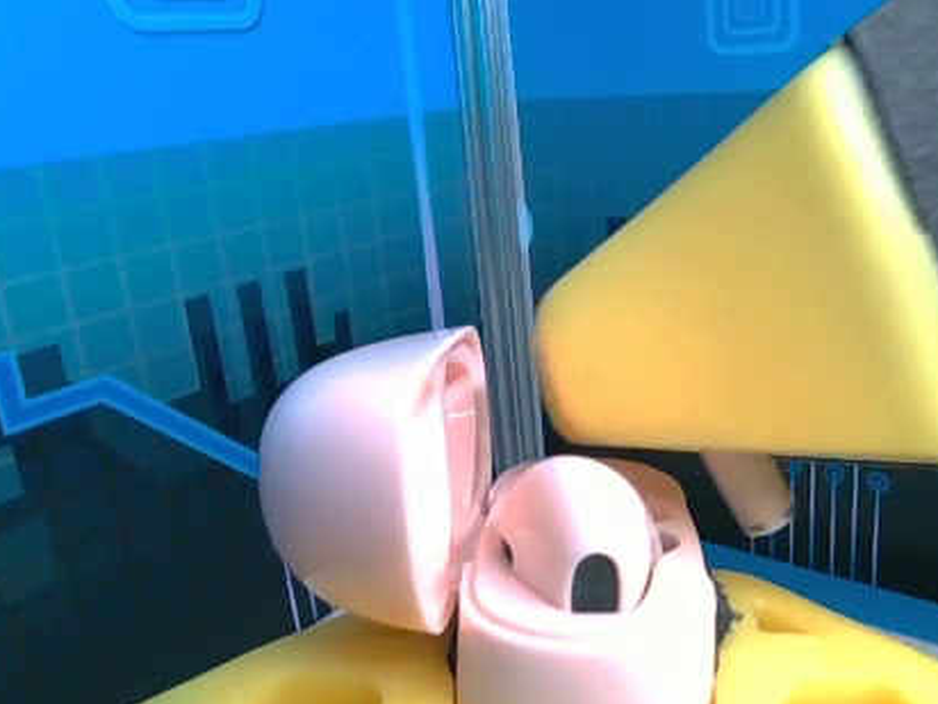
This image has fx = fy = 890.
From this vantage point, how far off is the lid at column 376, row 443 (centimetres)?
About 7.2 centimetres.
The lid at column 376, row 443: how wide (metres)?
0.020 metres, roughly.
